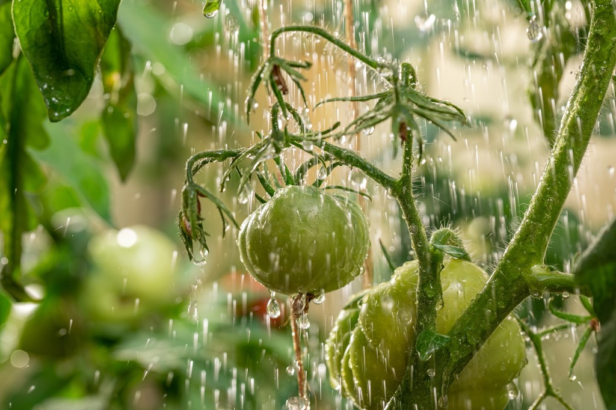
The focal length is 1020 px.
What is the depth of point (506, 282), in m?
0.351
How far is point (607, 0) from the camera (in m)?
0.361
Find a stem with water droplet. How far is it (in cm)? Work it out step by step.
Location: (298, 353)
Endpoints: (297, 296), (303, 398)
Size in pixels = √((303 − 297)² + (398 − 296)²) = 102 px
Real size ≈ 4.2 cm
Distance from the camera = focal length × real size ÷ size in pixels = 1020 × 4.2 ÷ 102 = 42.0 cm
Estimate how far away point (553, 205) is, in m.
0.353
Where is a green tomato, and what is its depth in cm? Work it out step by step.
Location: (304, 241)
Endpoints: (237, 245), (367, 237)
Size in pixels = √((367 − 237)² + (245 − 237)²) = 130 px
Real size ≈ 4.8 cm
Distance from the camera = focal length × real size ÷ size in pixels = 1020 × 4.8 ÷ 130 = 37.7 cm
